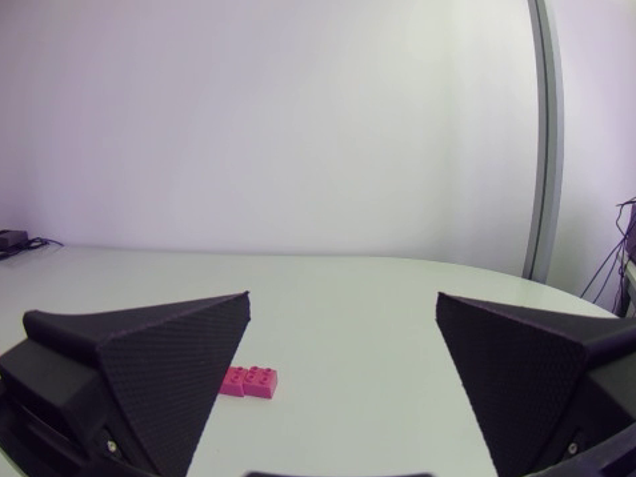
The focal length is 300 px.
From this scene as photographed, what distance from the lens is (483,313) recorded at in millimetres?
77

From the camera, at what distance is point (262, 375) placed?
312 millimetres

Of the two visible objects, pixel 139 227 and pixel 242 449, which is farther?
pixel 139 227

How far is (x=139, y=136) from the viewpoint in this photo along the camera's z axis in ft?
2.39

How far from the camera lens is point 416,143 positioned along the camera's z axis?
0.74m

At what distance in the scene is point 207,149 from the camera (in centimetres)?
74.3

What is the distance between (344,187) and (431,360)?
20.18 inches

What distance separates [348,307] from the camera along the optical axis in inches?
20.55

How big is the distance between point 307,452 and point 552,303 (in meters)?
0.54

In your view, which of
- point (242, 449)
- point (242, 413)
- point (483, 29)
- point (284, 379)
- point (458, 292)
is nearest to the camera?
point (242, 449)

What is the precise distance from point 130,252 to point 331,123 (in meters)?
0.69

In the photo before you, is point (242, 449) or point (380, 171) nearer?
point (242, 449)

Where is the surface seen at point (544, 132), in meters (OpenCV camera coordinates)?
(0.508, -0.237, 0.515)

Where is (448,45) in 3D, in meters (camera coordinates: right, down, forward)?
(0.352, -0.535, 0.661)

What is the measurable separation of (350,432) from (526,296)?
47.6cm

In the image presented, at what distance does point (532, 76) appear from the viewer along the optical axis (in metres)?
0.67

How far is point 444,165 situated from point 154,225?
33.02 inches

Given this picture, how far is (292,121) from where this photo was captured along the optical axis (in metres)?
0.73

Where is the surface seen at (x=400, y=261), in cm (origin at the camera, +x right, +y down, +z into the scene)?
(21.0, 6.1, 75.6)

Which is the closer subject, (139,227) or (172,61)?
(172,61)

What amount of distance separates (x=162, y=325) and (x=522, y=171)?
0.97 metres

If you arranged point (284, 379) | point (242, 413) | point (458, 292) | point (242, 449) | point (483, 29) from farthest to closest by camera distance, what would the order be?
point (483, 29) → point (458, 292) → point (284, 379) → point (242, 413) → point (242, 449)

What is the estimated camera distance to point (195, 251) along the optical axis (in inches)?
32.12
